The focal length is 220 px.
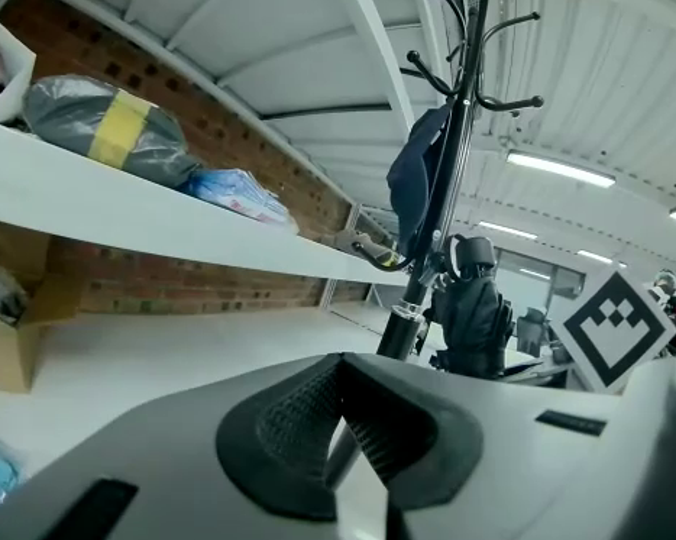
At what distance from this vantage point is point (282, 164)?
3.289ft

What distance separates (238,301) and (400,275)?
2.591 ft

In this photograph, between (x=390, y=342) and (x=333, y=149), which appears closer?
(x=390, y=342)

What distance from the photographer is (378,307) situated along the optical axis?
2394 millimetres

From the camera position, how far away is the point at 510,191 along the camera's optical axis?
118.62 inches

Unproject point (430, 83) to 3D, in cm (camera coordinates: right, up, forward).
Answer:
(15.9, 31.2, 27.7)

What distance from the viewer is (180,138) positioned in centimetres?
21.2

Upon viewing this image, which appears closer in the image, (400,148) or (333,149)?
(400,148)

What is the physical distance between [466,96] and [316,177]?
1.058 metres

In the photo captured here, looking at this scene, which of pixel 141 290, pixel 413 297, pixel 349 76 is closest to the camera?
pixel 413 297

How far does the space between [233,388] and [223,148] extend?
92.5 cm

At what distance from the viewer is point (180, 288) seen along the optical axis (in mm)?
771

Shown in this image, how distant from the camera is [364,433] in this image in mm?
85

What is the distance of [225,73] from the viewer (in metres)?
0.485

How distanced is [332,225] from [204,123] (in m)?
1.063

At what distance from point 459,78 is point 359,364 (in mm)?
490

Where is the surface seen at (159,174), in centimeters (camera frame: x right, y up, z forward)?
(-21.3, 10.9, 20.3)

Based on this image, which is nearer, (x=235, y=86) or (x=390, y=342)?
(x=390, y=342)

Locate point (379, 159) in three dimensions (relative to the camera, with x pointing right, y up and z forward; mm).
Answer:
(171, 442, 806)

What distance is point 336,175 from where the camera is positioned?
1181mm

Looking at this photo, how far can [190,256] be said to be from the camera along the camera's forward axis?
0.166 meters

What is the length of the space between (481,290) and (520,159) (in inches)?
101.20

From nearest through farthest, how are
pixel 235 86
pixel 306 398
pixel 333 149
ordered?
pixel 306 398 < pixel 235 86 < pixel 333 149
